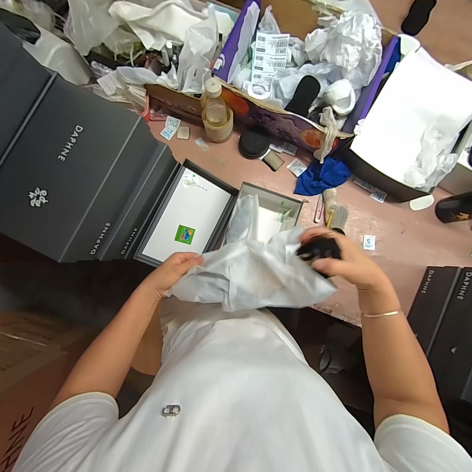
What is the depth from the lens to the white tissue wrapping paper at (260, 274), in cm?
40.1
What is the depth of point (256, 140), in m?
0.643
